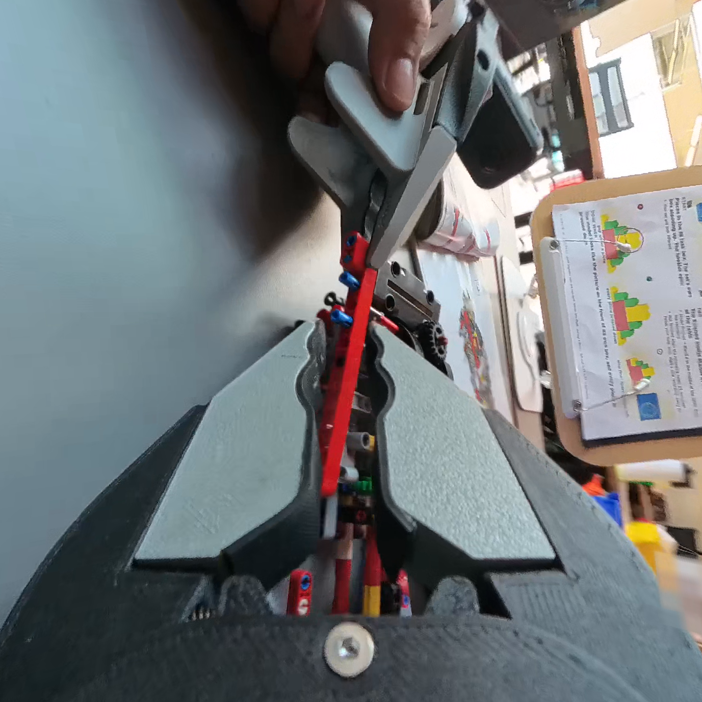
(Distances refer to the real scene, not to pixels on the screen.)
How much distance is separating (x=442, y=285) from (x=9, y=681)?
347 millimetres

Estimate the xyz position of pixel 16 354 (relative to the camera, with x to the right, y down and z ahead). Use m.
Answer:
(-0.086, 0.001, 0.105)

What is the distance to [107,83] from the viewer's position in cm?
13.9

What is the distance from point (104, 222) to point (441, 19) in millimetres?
185

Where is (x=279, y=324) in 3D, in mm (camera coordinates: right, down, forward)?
(-33, -11, 190)

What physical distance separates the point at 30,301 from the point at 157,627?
0.10 metres

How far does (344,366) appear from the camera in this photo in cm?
16.1

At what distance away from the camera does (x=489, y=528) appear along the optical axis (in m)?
0.07

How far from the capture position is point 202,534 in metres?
0.07

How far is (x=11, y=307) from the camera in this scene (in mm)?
106

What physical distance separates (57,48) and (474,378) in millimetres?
368

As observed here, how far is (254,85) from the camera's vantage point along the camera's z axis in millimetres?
201

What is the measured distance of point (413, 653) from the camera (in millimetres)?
48

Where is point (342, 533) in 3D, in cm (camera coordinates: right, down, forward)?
(-0.4, 8.4, 18.3)

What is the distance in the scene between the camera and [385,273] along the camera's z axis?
0.594ft

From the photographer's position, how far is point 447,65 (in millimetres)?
184

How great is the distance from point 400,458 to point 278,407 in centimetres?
3.1
